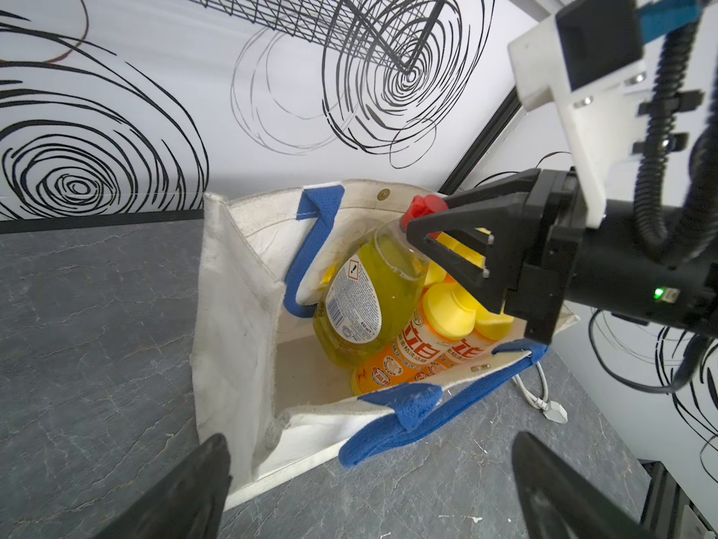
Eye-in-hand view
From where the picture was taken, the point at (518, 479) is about 89 millimeters away.
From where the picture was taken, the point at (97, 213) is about 425 millimeters away.
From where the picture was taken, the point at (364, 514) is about 330 millimeters away.
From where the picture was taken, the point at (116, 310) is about 347 millimeters away.
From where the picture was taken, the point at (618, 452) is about 550 millimeters away.
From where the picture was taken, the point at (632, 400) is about 594 millimeters away.
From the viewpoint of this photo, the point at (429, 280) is 294 millimeters away.
